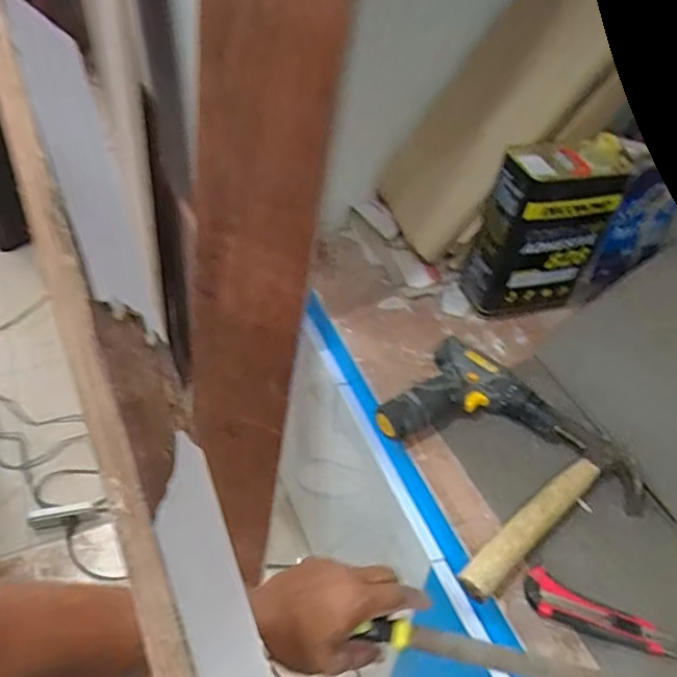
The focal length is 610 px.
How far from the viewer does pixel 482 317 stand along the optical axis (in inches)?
36.93

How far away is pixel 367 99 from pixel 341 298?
318 mm

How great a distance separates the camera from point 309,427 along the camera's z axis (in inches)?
59.79

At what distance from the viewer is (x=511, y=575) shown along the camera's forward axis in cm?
66.5

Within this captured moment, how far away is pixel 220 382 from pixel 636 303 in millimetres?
650

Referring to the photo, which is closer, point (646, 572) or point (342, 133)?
point (646, 572)

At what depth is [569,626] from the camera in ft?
2.073

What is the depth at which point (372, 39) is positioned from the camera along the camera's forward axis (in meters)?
0.887

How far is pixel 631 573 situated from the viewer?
0.686 meters

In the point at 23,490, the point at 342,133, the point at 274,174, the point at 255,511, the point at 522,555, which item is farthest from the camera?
the point at 23,490

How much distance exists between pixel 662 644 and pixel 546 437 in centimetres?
25.3

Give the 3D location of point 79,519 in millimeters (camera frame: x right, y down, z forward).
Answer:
(-643, 449, 1512)

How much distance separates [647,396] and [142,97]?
4.625 feet

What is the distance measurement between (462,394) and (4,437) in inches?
54.25

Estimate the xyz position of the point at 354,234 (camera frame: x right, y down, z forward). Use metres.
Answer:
(0.028, -0.181, 1.063)

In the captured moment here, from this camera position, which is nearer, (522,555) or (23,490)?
(522,555)

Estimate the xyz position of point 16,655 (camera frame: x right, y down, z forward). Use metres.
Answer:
(-0.193, 0.190, 0.365)

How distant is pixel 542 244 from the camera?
853mm

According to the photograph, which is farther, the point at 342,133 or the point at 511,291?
the point at 342,133

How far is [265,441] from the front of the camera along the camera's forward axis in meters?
1.049

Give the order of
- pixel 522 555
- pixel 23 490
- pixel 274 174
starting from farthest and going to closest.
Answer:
pixel 23 490
pixel 274 174
pixel 522 555

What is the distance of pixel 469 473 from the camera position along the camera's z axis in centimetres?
75.8

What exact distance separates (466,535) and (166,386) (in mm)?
498
